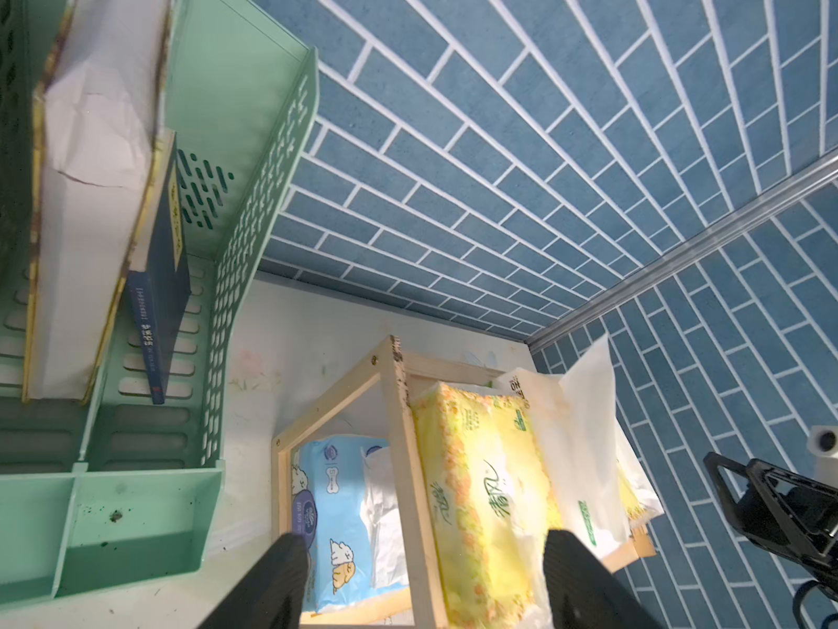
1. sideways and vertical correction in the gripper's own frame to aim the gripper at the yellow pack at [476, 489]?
Right: 3.0 centimetres, down: 7.5 centimetres
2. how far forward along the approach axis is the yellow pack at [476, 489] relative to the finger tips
8.0 centimetres
